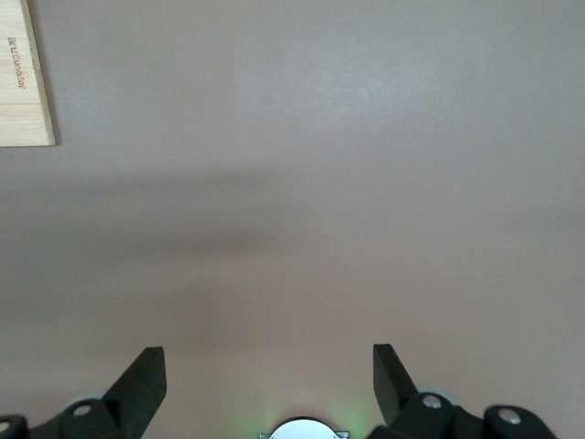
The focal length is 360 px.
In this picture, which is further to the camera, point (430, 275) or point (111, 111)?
point (430, 275)

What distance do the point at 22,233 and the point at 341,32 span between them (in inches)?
24.90

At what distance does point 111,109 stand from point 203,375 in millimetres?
509

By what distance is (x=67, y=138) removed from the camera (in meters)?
0.571

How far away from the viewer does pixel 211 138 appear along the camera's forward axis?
1.869ft

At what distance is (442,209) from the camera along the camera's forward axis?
59.6 centimetres

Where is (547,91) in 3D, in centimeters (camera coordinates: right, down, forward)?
(39.2, -20.2, 54.4)

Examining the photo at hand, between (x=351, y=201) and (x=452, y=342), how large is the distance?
1.108 feet

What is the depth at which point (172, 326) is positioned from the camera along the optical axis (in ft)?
2.164

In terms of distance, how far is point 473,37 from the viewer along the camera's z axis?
525 millimetres

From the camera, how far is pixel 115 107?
55.8 cm

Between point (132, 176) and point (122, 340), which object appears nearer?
point (132, 176)

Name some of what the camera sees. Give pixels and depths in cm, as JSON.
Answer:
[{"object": "board", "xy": [23, 91], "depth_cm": 53.7}]

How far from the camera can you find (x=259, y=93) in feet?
1.806

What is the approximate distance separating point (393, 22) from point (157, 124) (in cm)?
39.5

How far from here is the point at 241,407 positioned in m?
0.706

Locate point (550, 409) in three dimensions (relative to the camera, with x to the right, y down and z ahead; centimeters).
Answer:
(50.9, 37.5, 69.8)

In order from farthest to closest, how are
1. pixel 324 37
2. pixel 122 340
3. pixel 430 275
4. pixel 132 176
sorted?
pixel 122 340
pixel 430 275
pixel 132 176
pixel 324 37
